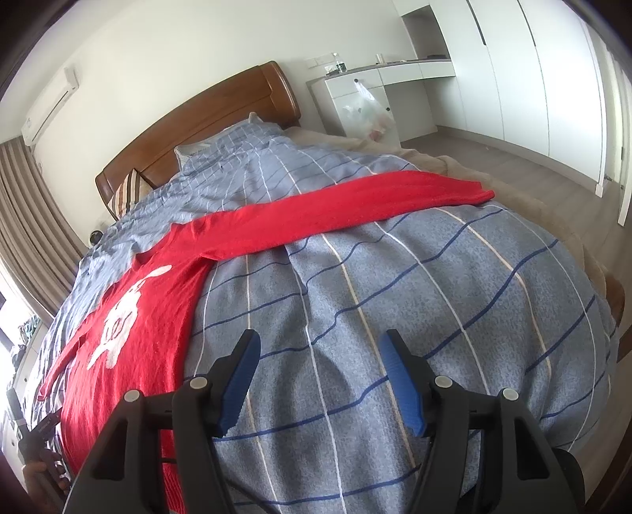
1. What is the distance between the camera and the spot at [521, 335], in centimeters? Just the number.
9.0
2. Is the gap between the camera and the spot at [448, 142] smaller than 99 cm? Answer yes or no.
no
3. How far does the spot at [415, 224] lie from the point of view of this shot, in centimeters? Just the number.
17.7
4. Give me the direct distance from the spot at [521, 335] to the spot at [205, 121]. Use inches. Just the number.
78.7
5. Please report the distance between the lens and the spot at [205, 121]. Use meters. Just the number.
1.415
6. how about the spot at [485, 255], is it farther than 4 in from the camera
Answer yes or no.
yes
